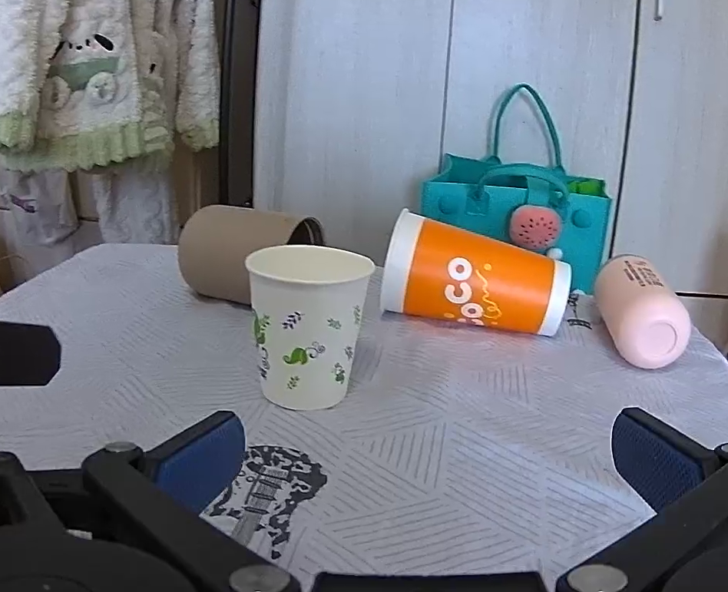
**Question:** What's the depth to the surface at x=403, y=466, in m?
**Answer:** 0.278

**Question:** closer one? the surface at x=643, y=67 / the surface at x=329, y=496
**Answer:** surface at x=329, y=496

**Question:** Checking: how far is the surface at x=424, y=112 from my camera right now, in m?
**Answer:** 0.999

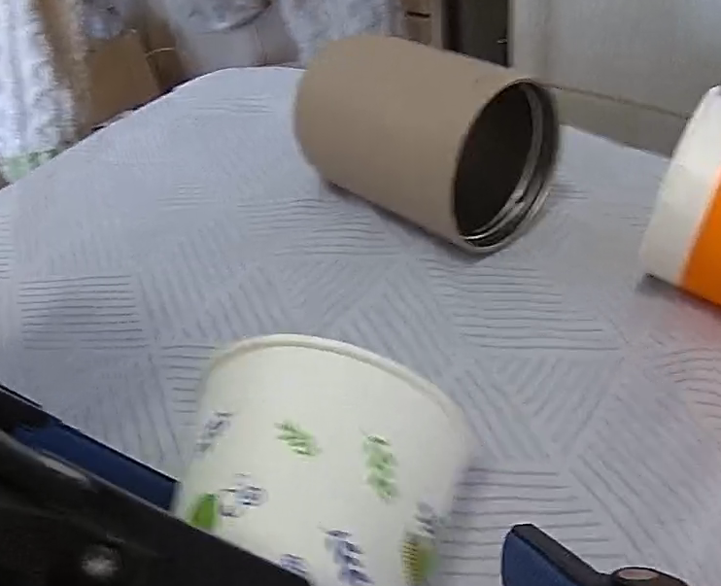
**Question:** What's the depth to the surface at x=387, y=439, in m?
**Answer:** 0.140

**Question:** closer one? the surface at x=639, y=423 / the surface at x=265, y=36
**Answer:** surface at x=639, y=423

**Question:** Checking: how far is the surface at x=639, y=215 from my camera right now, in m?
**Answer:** 0.324

